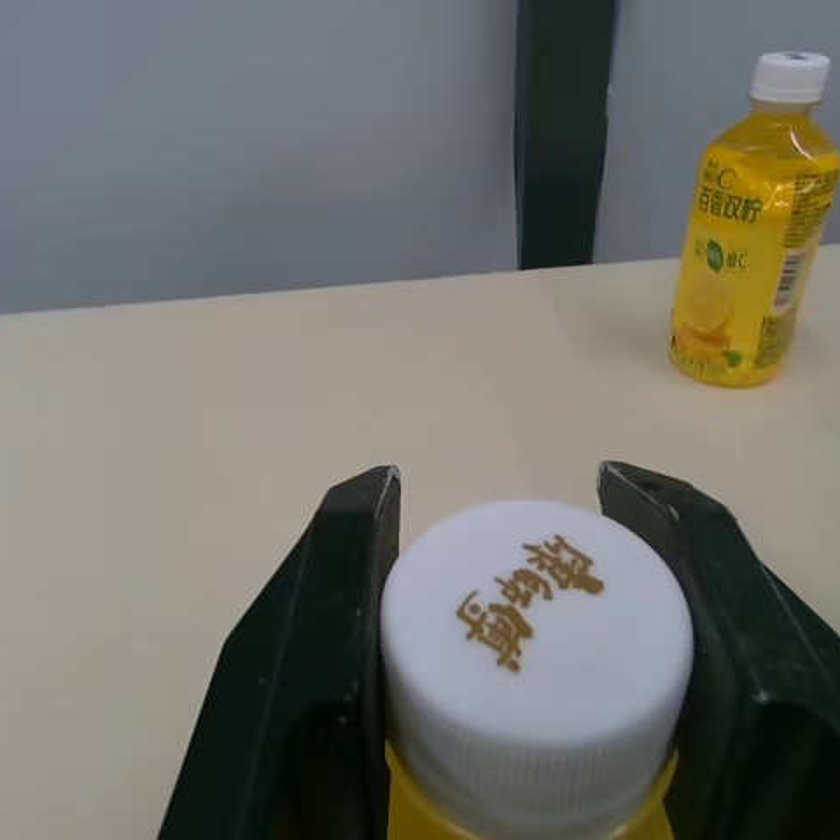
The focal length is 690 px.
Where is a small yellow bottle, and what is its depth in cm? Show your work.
Pixel: (751, 219)
Opposite edges: (716, 386), (799, 53)
Apparent size = sqrt((799 - 716)^2 + (386 - 53)^2) = 343 px
True size: about 16.0 cm
Distance from the camera = focal length * true size / apparent size = 690 * 16.0 / 343 = 32.2 cm
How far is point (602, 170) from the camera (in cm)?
63.1
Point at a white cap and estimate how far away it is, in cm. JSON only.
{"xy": [538, 637], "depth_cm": 6.5}
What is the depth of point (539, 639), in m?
0.065
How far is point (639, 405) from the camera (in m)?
0.362
